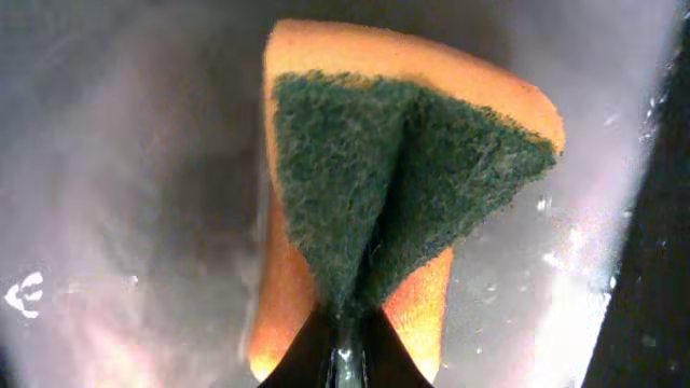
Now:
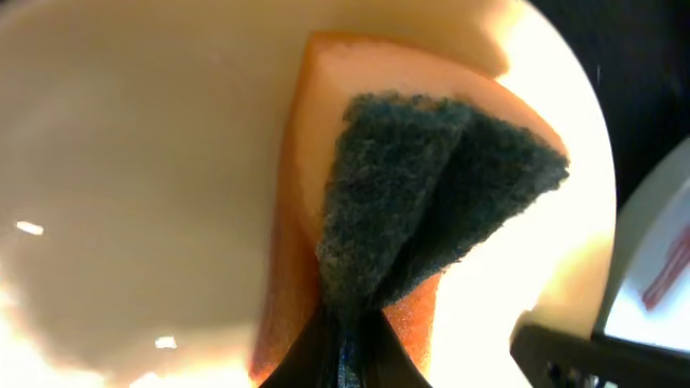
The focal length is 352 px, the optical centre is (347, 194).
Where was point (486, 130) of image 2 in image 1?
moved
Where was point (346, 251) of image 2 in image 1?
moved
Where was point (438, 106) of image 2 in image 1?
moved
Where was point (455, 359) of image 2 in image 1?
out of view
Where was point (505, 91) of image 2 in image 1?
moved
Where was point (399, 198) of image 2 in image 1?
moved
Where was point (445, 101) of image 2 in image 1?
moved
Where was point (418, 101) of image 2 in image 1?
moved
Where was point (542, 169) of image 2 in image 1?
moved
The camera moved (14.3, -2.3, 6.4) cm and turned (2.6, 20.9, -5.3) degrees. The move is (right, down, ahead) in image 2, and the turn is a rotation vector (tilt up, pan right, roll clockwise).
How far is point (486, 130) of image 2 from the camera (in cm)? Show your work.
Match in image 1: it moved, so can't triangulate
Depth ≈ 9.5 cm
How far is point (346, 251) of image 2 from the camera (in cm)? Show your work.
Match in image 1: it moved, so can't triangulate
Depth ≈ 9.6 cm
